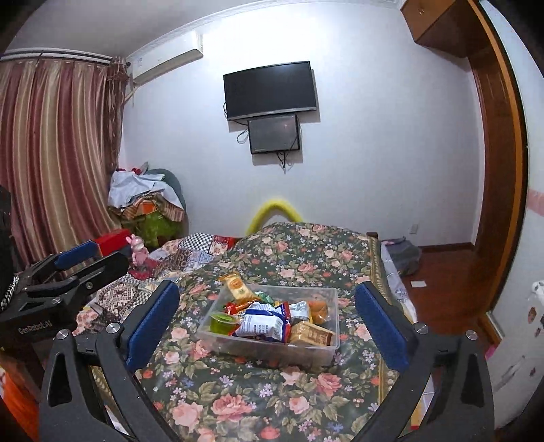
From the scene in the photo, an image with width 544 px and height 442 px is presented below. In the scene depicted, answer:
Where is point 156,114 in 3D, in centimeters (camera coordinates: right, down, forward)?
(-110.3, -114.0, 171.4)

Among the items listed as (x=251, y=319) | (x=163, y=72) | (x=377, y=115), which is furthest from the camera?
(x=163, y=72)

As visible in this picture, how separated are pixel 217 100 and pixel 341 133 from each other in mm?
1088

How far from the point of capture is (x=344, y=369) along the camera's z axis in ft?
1.00

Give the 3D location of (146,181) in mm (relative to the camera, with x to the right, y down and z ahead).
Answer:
(-1104, -414, 1695)

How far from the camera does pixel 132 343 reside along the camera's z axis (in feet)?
0.21

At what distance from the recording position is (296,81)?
4.391 feet

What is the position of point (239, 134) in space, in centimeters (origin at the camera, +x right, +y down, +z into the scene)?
(-22.0, -77.5, 164.7)

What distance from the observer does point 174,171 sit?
1878mm

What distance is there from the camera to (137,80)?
5.037 ft

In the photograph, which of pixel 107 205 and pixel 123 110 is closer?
pixel 107 205

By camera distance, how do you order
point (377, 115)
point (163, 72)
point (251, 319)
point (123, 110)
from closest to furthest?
point (251, 319) < point (377, 115) < point (163, 72) < point (123, 110)

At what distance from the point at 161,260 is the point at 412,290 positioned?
174.0 cm

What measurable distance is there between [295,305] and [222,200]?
5.277 feet

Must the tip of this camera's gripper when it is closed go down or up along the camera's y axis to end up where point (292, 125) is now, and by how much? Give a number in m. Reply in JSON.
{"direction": "up", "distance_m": 0.802}

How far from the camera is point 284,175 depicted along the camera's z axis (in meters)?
1.69

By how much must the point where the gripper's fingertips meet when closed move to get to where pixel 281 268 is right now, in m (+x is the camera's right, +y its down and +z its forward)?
(0.056, 0.114, 0.613)

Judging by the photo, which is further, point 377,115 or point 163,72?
point 163,72

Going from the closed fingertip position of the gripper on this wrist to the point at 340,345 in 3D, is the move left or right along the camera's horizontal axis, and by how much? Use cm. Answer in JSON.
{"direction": "right", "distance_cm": 14.7}

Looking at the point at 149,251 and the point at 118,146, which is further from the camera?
the point at 118,146

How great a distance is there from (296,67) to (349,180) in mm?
1017

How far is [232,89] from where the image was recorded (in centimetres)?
145.4

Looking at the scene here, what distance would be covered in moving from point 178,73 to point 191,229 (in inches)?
63.83

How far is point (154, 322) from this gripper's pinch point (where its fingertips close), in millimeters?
72

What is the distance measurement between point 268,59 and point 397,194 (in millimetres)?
1583

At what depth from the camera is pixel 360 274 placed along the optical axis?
2.128 ft

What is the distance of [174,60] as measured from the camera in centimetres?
140.7
